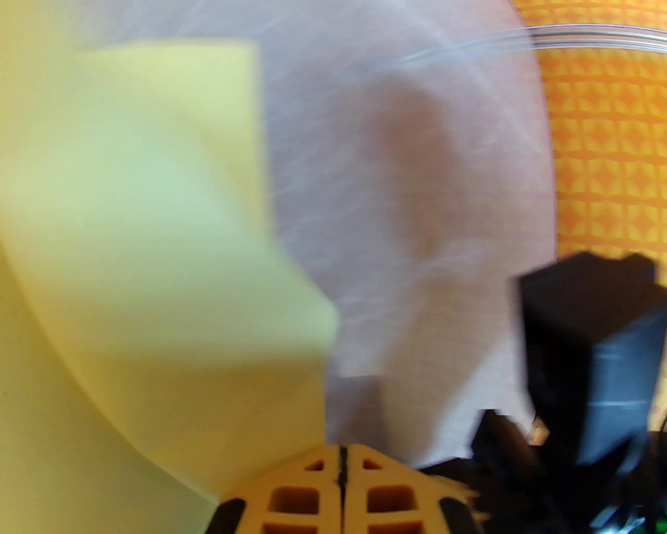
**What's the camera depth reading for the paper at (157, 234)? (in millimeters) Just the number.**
64

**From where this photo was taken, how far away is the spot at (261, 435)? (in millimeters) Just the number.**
85

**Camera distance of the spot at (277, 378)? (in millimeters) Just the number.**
89

